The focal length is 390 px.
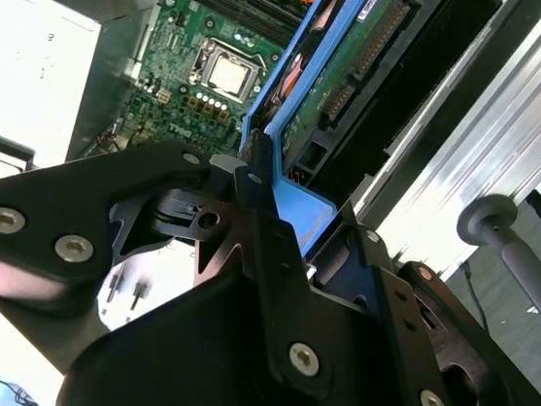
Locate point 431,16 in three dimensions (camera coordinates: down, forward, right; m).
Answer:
(-0.056, 0.114, 0.048)

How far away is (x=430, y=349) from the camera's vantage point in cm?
8.4

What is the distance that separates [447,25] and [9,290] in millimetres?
129

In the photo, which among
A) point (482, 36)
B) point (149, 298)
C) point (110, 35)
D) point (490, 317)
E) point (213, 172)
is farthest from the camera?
point (490, 317)

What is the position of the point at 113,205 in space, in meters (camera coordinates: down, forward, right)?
(0.001, 0.083, -0.034)

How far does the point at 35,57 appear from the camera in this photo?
10.45 inches

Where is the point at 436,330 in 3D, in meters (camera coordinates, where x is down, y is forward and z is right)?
(0.036, 0.108, 0.046)

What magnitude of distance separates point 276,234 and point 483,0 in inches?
3.63

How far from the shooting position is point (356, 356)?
8.0 cm

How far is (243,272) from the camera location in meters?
0.085

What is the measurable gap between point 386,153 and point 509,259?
43.8 centimetres

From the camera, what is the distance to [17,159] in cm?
29.6

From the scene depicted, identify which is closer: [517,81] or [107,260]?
[107,260]

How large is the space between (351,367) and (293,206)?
0.066 m

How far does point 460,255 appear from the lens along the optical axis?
574mm

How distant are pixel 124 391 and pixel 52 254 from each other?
2.7 cm

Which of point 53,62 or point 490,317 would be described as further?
point 490,317

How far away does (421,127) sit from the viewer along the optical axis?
290 millimetres

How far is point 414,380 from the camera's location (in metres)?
0.073

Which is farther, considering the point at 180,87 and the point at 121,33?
the point at 180,87

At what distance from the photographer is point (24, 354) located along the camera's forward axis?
6.3cm

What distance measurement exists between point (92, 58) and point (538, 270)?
0.525 meters

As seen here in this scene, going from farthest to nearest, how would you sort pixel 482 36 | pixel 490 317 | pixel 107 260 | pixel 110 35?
pixel 490 317, pixel 110 35, pixel 482 36, pixel 107 260
